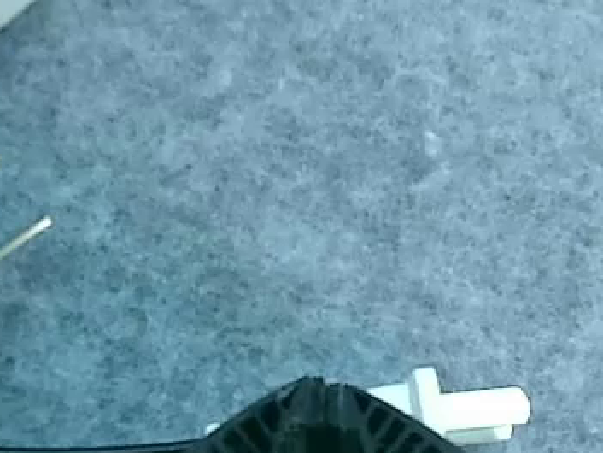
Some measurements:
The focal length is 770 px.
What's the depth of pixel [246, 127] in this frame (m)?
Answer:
0.148 m
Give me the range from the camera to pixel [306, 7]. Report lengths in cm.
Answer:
15.2 cm
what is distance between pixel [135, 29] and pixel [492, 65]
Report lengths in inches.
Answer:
2.7 in
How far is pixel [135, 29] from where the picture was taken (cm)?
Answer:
14.8 cm
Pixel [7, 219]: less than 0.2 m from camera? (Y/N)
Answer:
Y
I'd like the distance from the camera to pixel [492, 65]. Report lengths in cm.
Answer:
15.5 cm
